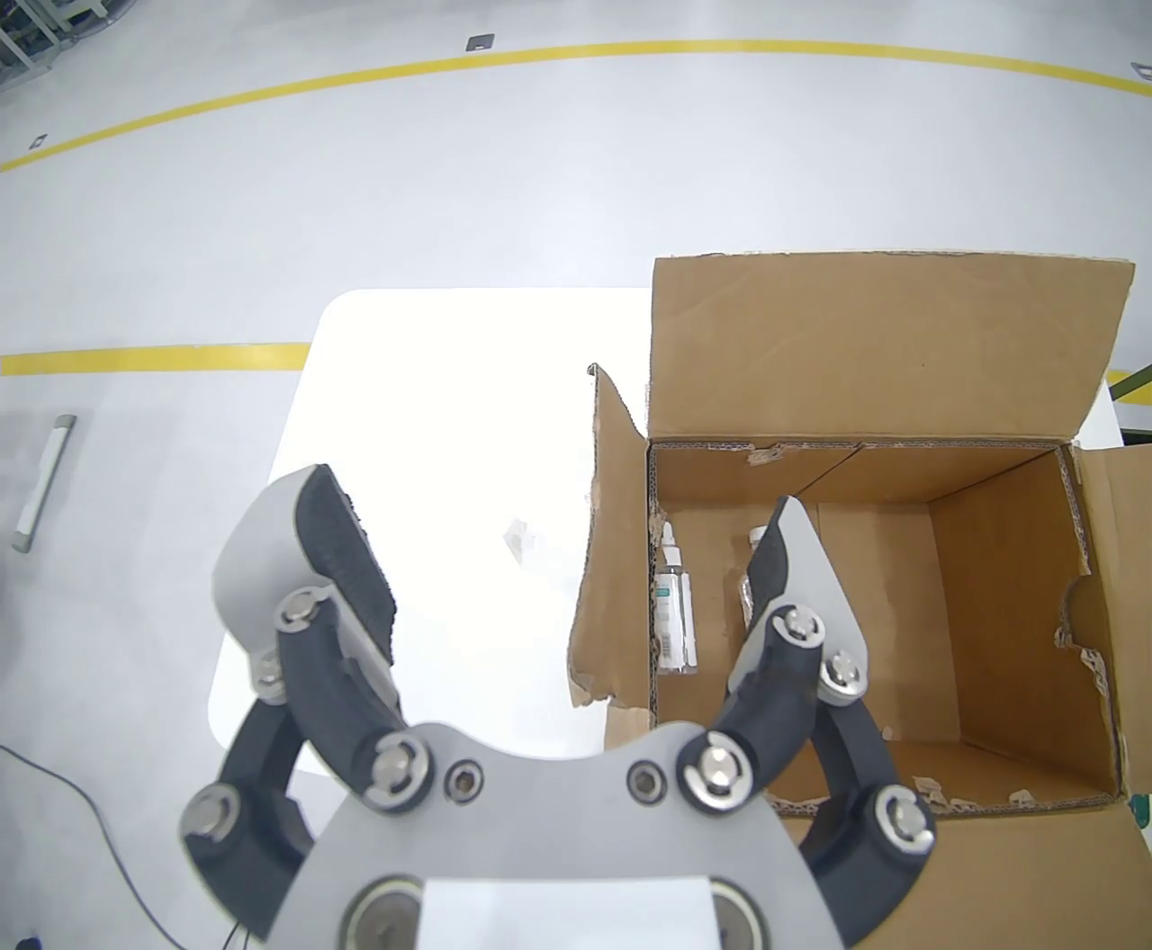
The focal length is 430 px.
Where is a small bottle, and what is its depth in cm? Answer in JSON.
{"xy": [673, 624], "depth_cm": 38.9}
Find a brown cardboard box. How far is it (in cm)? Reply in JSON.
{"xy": [918, 397], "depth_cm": 28.0}
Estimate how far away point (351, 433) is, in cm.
53.5
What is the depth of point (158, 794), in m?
0.984
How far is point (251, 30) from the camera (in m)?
2.044
